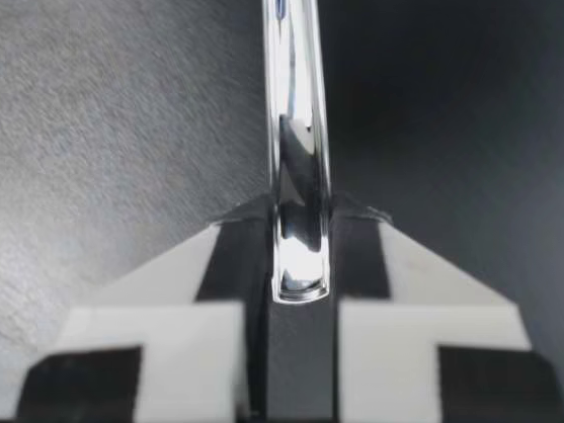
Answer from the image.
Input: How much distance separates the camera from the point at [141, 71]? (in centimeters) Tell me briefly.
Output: 18.7 centimeters, roughly.
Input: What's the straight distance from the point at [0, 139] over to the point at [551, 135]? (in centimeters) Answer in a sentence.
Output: The distance is about 16.5 centimeters.
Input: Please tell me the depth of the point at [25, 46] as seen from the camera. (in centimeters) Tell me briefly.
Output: Roughly 19.0 centimeters from the viewpoint.
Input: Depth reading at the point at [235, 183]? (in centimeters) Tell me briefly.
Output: Roughly 19.6 centimeters from the viewpoint.
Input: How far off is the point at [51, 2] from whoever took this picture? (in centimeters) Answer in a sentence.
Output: The point at [51, 2] sits about 18.2 centimeters away.
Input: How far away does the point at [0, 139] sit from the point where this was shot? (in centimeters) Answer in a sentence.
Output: It's about 20.7 centimeters away.
